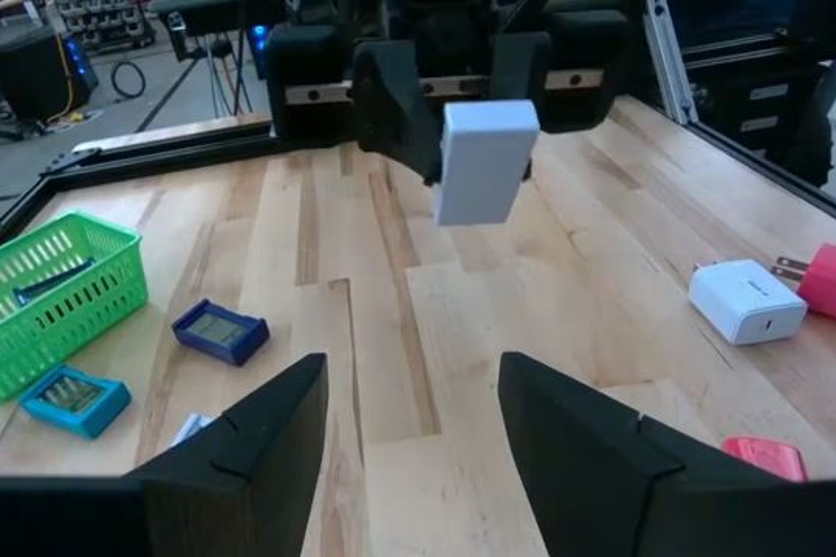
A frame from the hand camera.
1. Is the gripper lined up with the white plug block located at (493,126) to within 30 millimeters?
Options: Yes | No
No
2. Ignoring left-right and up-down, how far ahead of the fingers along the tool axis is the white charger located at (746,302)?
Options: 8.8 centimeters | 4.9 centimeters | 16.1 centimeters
16.1 centimeters
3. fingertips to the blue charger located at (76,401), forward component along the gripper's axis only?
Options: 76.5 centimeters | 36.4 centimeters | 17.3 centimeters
17.3 centimeters
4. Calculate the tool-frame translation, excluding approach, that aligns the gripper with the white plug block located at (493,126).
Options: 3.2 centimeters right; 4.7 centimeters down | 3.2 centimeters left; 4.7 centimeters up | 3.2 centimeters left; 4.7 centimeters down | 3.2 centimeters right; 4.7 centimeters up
3.2 centimeters right; 4.7 centimeters up
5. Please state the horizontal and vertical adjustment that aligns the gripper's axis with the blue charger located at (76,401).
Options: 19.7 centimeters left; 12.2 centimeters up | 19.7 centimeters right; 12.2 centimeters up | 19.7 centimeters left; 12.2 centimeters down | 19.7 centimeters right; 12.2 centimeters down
19.7 centimeters left; 12.2 centimeters down
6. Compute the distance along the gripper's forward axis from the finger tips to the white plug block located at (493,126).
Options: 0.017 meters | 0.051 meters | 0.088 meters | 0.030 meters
0.088 meters
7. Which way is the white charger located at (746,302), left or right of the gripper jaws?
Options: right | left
right
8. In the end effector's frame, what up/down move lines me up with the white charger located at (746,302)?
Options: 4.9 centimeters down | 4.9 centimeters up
4.9 centimeters down
